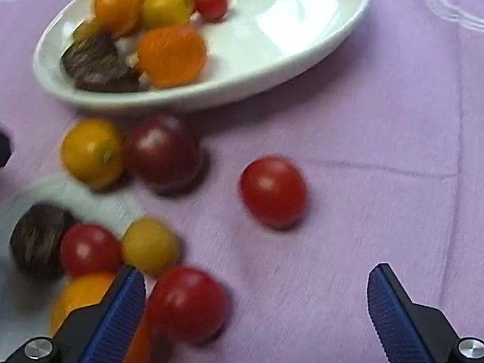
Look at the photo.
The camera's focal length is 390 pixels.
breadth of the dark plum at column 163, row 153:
4.0cm
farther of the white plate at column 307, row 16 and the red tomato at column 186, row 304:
the white plate
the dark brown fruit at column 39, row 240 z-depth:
16.9cm
